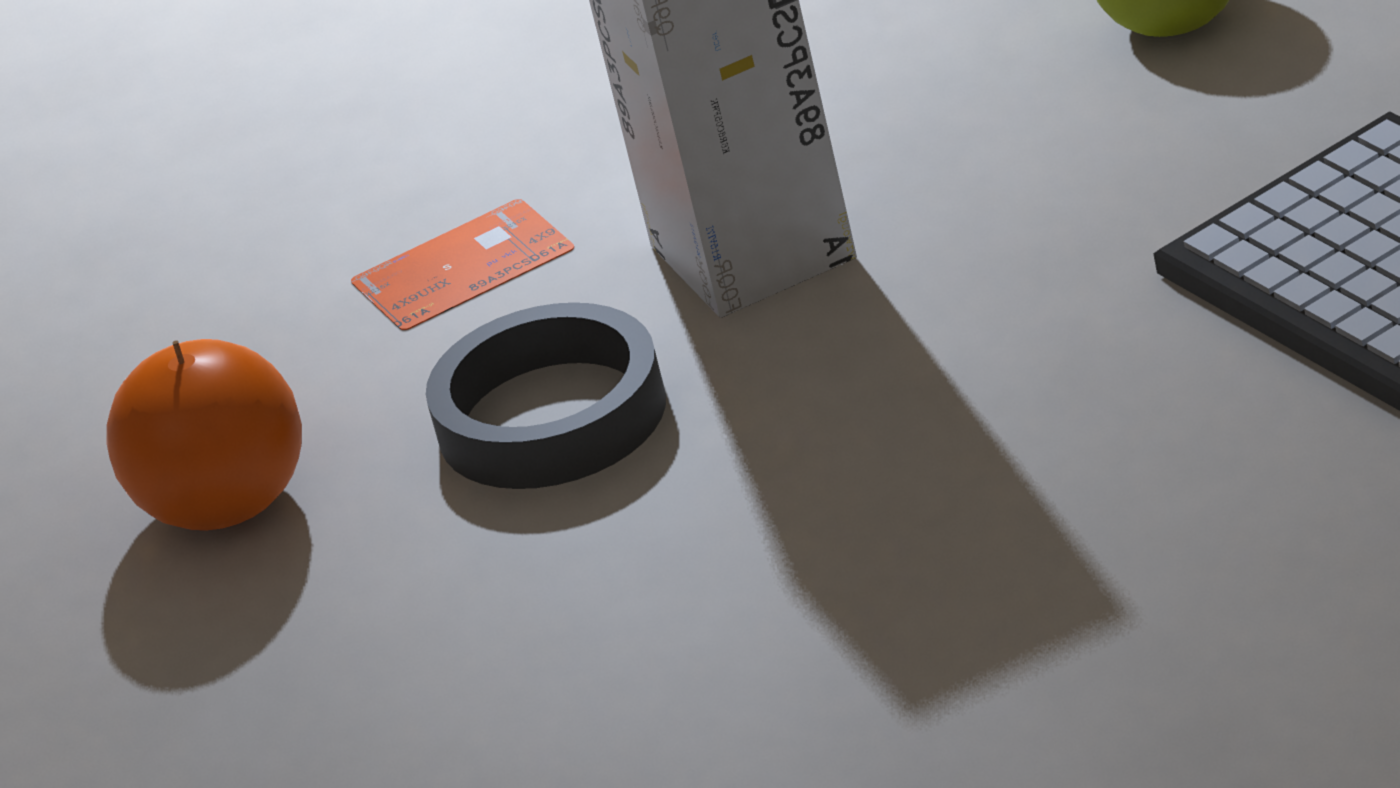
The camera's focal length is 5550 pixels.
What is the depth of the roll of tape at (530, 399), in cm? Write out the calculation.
Real size ≈ 9.5 cm
Opposite edges: (433, 425), (658, 366)
Apparent size = √((658 - 433)² + (425 - 366)²) = 233 px
Depth = focal length · real size / apparent size = 5550 · 9.5 / 233 = 226.3 cm
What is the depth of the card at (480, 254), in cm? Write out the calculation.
Real size ≈ 8.5 cm
Opposite edges: (375, 305), (548, 222)
Apparent size = √((548 - 375)² + (305 - 222)²) = 192 px
Depth = focal length · real size / apparent size = 5550 · 8.5 / 192 = 245.7 cm
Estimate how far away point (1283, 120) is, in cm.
236.1
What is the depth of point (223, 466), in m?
2.23
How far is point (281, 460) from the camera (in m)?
2.25
